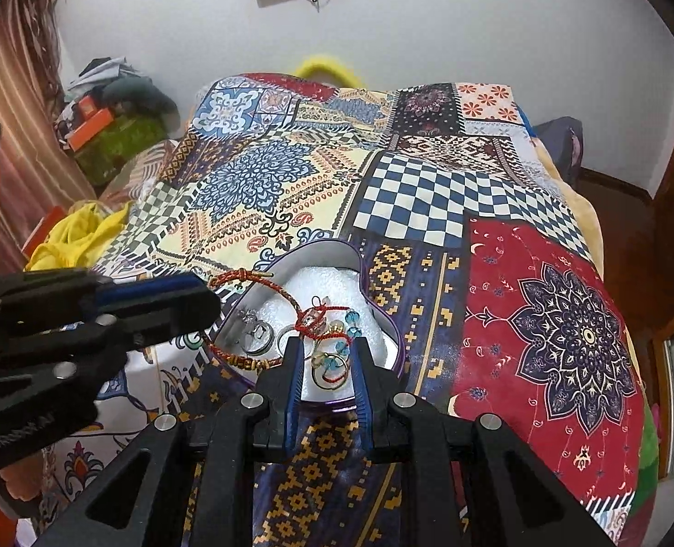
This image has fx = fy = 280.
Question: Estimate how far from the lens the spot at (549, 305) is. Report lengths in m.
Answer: Approx. 0.143m

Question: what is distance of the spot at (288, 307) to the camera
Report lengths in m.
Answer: Approx. 0.164m

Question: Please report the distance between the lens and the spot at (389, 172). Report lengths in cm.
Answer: Approx. 24.1cm

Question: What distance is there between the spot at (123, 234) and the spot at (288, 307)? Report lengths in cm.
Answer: Approx. 38.7cm

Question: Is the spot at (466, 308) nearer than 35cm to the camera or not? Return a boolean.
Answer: True

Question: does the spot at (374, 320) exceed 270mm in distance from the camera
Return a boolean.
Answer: False

